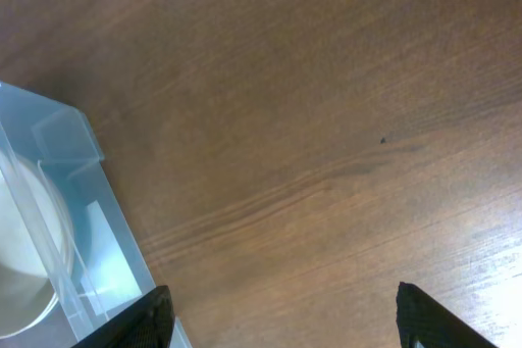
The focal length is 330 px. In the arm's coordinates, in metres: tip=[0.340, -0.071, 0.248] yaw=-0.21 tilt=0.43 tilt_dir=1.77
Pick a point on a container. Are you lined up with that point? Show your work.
Container: at (34, 131)
Where the gripper would land: (321, 207)
Error right in the image: about -0.262 m
Error up in the image: about 0.072 m
Image right, in the arm's axes = (cos(yaw), sin(yaw)) = (cos(-0.21), sin(-0.21)) = (0.978, -0.208)
Image up, in the arm's axes = (-sin(yaw), cos(yaw)) = (0.208, 0.978)
Move = error right * image right + error up * image up = -0.262 * (0.978, -0.208) + 0.072 * (0.208, 0.978) = (-0.241, 0.125) m
Target = tip + move = (0.340, -0.071) + (-0.241, 0.125) = (0.099, 0.054) m
Length of the move = sqrt((-0.241)^2 + 0.125^2) = 0.271 m
Lined up (within 0.02 m)? 0.271 >= 0.02, so no
